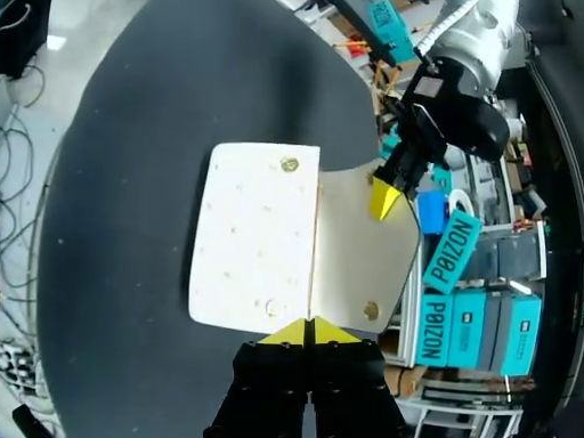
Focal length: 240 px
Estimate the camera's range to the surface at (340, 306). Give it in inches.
Approximately 9.6in

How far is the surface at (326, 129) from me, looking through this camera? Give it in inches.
Approximately 19.9in

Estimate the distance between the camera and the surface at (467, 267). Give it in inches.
Approximately 41.4in

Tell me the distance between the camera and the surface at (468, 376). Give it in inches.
Approximately 73.7in

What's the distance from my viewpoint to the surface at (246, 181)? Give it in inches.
Approximately 10.2in

